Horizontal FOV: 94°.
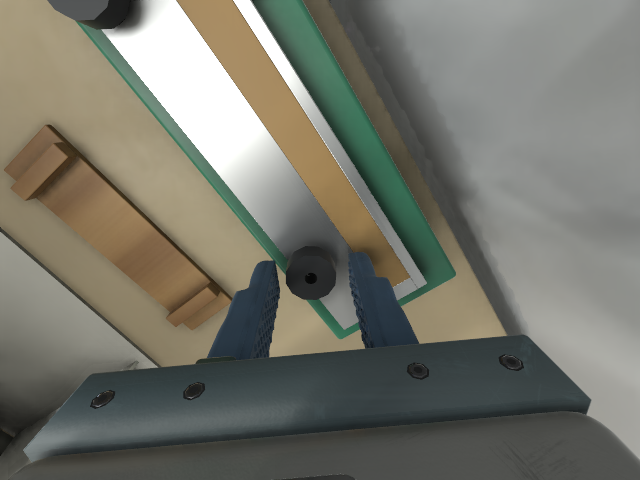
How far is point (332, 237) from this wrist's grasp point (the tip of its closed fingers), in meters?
0.022

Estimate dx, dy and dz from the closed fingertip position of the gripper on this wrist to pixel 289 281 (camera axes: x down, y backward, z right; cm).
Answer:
(0.4, 0.8, -1.2)

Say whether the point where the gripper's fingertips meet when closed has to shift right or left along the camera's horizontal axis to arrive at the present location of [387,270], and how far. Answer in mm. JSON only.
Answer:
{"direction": "right", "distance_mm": 43}

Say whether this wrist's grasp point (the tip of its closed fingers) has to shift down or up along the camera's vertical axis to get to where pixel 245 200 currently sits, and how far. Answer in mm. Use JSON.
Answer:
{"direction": "up", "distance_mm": 38}

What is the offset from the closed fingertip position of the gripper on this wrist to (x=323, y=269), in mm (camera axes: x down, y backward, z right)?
(-3, 10, 5)

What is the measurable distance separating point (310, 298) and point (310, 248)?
0.088ft

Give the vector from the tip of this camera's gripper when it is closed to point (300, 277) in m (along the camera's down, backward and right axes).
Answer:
(0.002, 0.008, -0.007)

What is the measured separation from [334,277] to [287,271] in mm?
25

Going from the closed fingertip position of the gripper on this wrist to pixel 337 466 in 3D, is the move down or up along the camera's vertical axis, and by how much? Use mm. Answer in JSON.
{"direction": "down", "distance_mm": 20}

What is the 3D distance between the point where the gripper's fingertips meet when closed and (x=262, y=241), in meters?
0.036

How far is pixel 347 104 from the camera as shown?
0.148 metres

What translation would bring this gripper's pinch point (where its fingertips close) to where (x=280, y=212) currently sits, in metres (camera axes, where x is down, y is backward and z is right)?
(-0.032, 0.005, -0.017)

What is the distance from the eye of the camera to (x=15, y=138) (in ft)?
0.678

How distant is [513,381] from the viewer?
6.2 centimetres

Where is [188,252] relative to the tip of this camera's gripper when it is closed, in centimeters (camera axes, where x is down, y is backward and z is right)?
(-0.8, -8.0, -10.4)

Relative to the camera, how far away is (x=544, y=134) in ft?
0.357

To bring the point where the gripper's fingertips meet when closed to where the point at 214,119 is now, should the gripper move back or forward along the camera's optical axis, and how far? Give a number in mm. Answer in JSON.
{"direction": "back", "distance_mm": 23}

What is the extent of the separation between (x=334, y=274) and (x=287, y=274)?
0.024m

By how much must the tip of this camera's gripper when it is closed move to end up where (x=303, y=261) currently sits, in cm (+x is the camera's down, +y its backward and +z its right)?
(-0.7, 1.2, -0.5)

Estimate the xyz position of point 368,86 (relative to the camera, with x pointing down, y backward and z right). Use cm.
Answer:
(-10.4, -20.1, 3.3)
